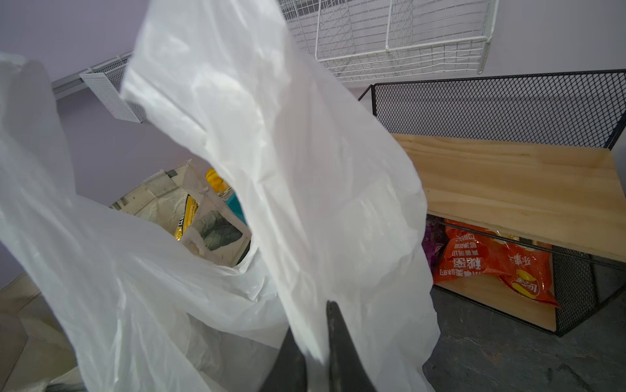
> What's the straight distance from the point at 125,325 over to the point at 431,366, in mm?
Around 353 mm.
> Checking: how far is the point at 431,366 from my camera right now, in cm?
The depth is 29.8 cm.
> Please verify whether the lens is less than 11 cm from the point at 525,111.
no
